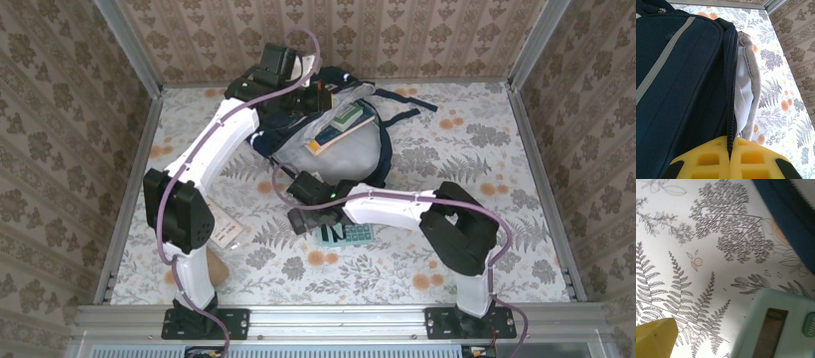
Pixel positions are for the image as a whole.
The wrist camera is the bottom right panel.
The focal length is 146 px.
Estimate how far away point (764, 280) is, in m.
0.126
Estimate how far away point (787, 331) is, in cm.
9.5
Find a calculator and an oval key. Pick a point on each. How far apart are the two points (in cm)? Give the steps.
Calculator: pixel (783, 327), depth ≈ 9.3 cm
Oval key: pixel (812, 324), depth ≈ 10.0 cm
Difference across the image ≈ 2.2 cm
Depth difference = 10.0 - 9.3 = 0.7 cm
Total distance = √(difference across the image² + depth difference²) = √(2.2² + 0.7²) = 2.3 cm
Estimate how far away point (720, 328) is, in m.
0.127
